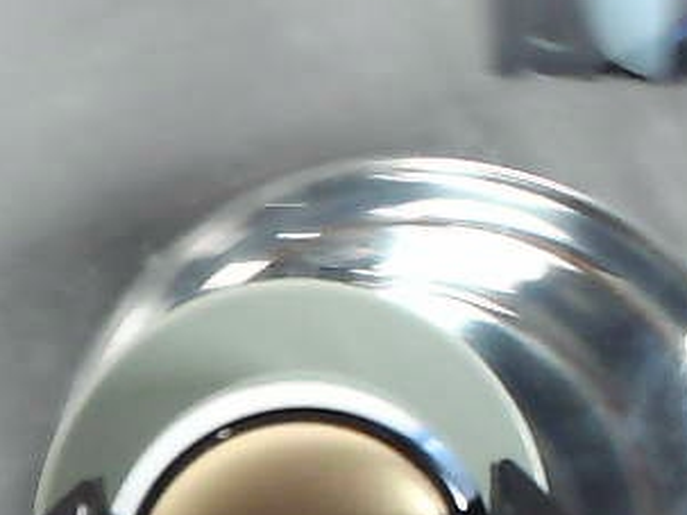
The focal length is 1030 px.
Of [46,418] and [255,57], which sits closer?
[46,418]

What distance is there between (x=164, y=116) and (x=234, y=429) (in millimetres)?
409

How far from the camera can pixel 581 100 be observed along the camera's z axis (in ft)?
1.711

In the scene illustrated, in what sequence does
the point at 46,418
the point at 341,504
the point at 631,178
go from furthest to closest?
1. the point at 631,178
2. the point at 46,418
3. the point at 341,504

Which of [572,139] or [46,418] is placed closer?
[46,418]

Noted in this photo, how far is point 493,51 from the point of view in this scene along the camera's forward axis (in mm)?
526

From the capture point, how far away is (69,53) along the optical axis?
0.510 metres

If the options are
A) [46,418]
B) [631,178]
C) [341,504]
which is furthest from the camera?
[631,178]

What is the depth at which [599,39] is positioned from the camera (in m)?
0.470

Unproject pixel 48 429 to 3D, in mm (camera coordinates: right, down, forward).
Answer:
(-132, 77, 457)

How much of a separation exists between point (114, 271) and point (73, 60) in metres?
0.112

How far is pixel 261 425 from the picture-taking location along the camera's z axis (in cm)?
11.2

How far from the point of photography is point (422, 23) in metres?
0.527

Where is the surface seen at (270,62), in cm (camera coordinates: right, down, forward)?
(-3.6, -9.8, 51.5)

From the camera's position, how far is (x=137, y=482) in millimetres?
111

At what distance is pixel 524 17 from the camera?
51.4 cm

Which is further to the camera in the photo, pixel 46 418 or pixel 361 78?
pixel 361 78

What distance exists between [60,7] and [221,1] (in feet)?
0.266

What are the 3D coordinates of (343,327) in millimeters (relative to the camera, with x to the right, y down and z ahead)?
(0, 9, 132)

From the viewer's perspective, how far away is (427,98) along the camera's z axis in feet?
1.692

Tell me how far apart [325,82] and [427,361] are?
15.11 inches

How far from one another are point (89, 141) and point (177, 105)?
0.047m
